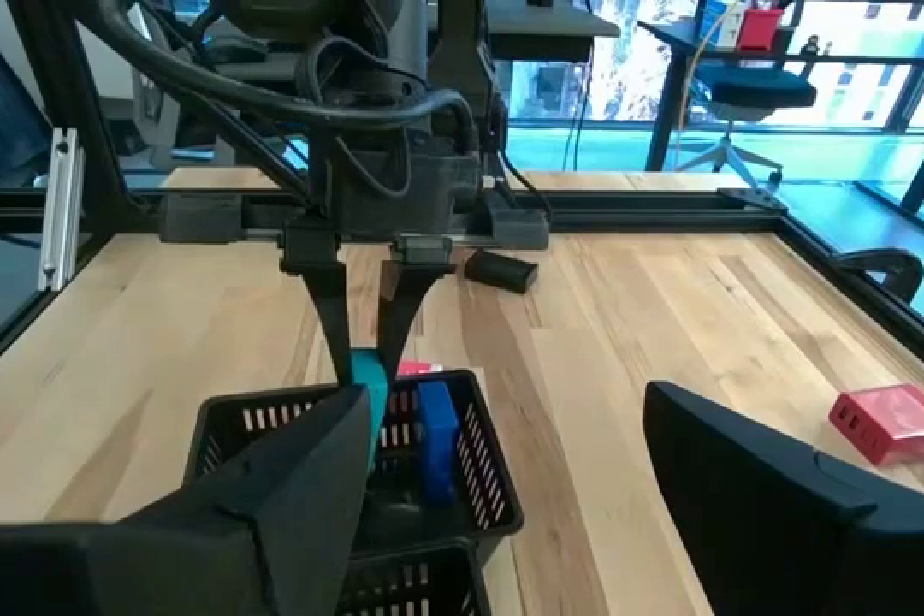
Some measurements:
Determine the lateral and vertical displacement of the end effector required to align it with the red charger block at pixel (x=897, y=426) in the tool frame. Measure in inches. right 10.3in, down 5.4in
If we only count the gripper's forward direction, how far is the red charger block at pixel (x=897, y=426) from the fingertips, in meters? 0.202m
